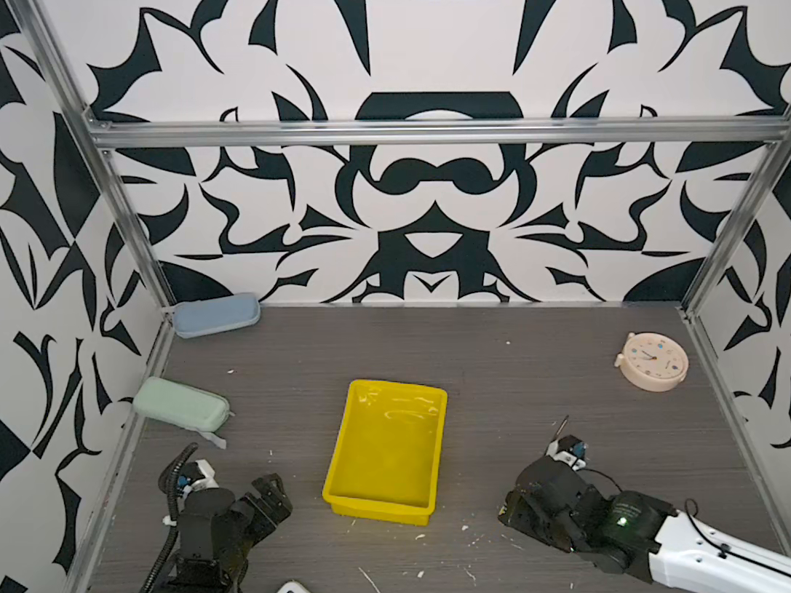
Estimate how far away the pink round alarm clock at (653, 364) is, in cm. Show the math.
True span ≈ 12.8 cm
Edge pixels: (624, 346), (682, 381)
Span in pixels = √((682 - 624)² + (381 - 346)²) = 68 px
Focal length ≈ 550 px
Distance from the camera = focal length × true span / span in pixels = 550 × 12.8 / 68 = 103.5 cm
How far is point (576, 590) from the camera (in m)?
0.848
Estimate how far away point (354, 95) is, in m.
0.921
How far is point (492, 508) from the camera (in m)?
0.939
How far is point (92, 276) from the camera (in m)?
1.000
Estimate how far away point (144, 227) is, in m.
1.118
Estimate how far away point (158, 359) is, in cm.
121.6
